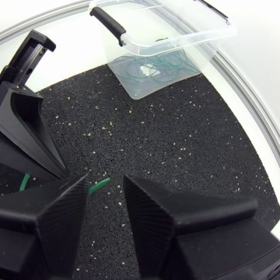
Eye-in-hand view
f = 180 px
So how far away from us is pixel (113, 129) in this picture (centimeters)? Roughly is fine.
~36cm

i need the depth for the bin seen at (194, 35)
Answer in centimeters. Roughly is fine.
~25cm

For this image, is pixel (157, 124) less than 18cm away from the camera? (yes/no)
no

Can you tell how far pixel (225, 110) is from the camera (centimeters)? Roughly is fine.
~42cm

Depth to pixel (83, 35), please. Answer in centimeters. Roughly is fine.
~48cm

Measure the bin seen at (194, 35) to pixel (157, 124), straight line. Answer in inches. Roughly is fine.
~8in

